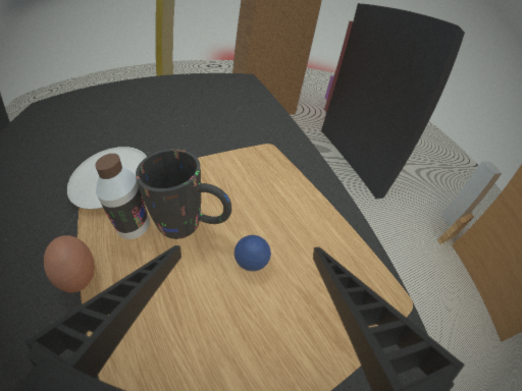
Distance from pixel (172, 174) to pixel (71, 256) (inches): 6.4
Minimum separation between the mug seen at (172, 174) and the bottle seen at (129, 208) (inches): 0.2
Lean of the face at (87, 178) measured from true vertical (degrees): 89
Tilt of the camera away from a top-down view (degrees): 45
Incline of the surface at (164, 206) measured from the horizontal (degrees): 89
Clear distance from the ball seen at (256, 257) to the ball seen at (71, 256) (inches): 6.6
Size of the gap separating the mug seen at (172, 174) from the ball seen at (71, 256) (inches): 3.5
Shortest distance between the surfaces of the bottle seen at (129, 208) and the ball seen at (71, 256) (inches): 1.8
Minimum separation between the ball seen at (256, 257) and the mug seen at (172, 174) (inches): 1.1
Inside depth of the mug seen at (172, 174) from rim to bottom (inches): 3.4
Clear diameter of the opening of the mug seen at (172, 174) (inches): 2.6
